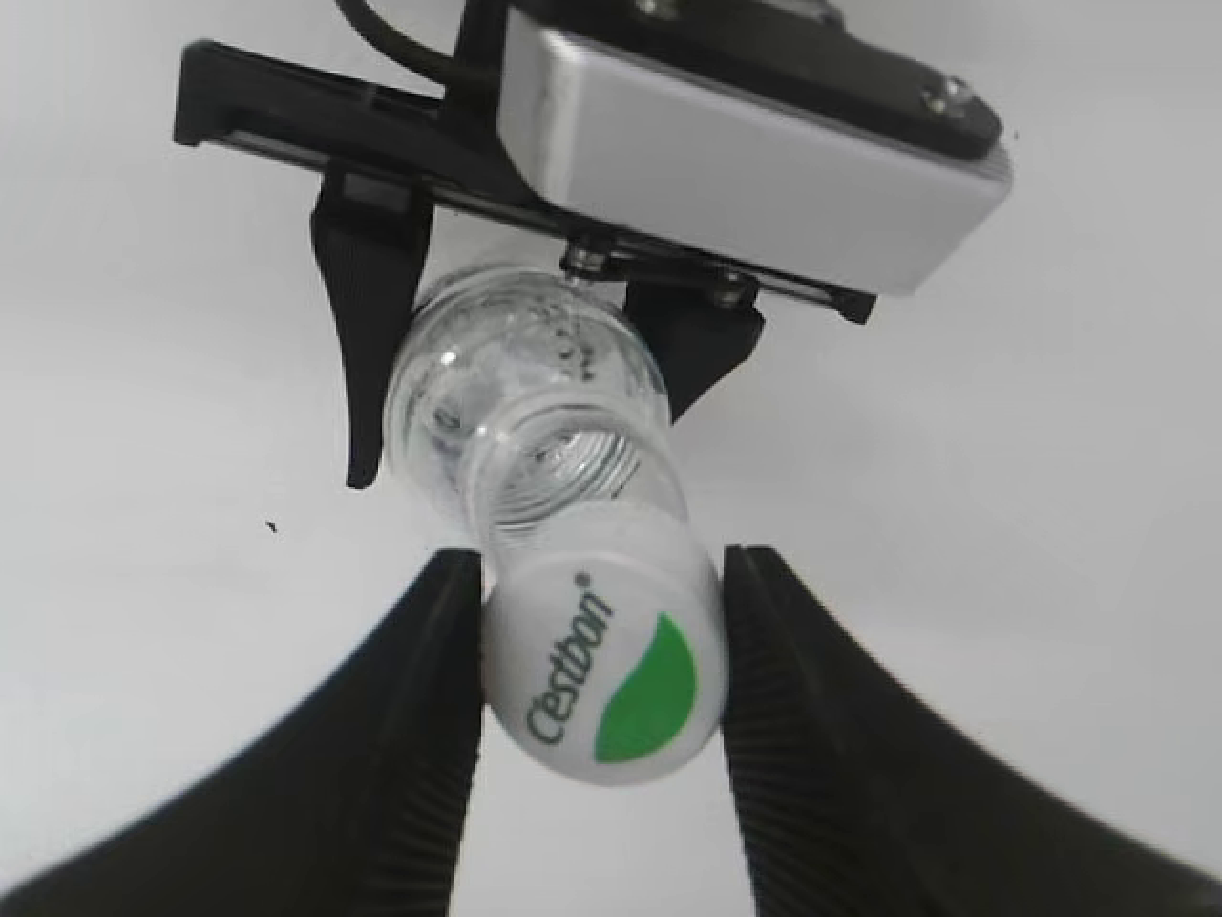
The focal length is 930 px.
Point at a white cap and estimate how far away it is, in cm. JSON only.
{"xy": [604, 631], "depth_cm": 10.7}
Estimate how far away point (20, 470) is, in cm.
27.3
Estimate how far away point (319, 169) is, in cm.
20.1
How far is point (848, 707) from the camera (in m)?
0.082
